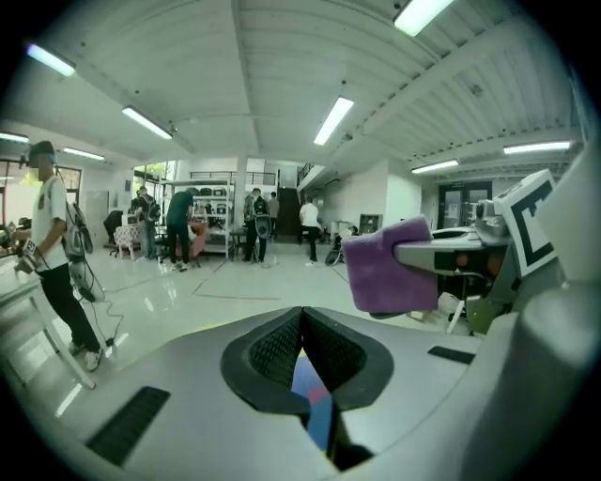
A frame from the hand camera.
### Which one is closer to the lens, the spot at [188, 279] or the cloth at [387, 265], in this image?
The cloth at [387, 265] is closer to the camera.

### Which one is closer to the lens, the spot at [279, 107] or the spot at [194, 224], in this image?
The spot at [279, 107] is closer to the camera.

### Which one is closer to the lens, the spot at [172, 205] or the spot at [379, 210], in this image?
The spot at [172, 205] is closer to the camera.

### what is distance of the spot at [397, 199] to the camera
Depth: 342 cm.

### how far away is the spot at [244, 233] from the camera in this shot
Depth: 308 cm.

